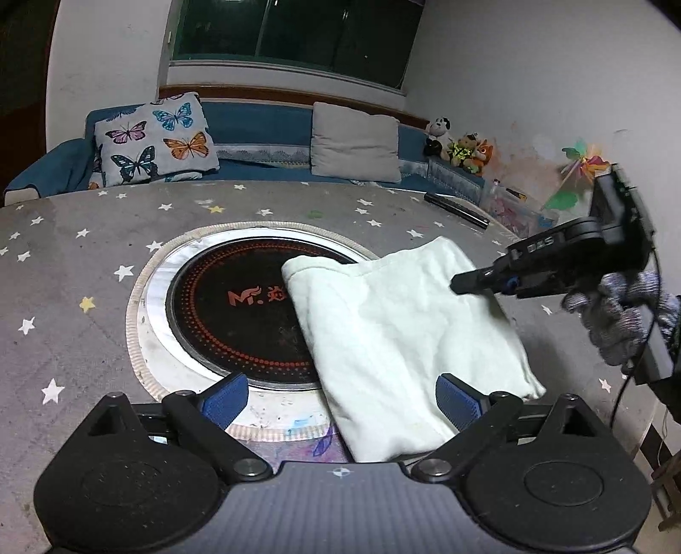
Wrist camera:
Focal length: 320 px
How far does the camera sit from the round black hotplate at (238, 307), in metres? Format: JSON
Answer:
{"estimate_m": 0.294}
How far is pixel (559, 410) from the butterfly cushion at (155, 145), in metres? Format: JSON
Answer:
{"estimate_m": 1.665}
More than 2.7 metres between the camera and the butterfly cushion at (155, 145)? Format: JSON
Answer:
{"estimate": false}
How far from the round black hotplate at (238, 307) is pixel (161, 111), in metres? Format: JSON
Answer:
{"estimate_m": 1.565}
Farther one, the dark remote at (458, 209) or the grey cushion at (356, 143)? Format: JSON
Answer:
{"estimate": "grey cushion"}
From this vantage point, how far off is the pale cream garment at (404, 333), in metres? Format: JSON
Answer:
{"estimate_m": 0.260}
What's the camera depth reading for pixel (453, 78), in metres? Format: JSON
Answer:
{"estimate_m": 1.932}
